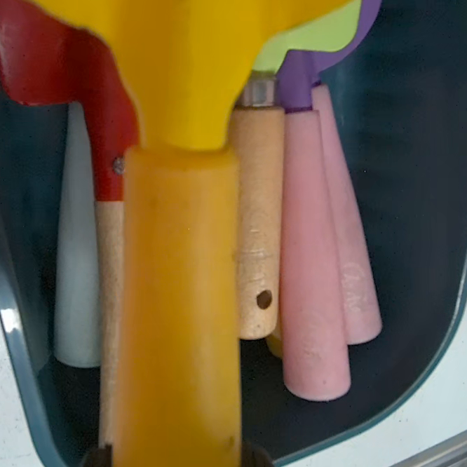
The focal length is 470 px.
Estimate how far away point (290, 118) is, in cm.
16.2
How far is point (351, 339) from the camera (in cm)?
19.4
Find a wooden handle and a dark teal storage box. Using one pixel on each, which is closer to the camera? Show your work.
Wooden handle: pixel (254, 125), depth ≈ 15.3 cm
Dark teal storage box: pixel (422, 84), depth ≈ 17.9 cm
Compare the depths: 15.3 < 17.9
Answer: wooden handle
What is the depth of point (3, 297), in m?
0.125
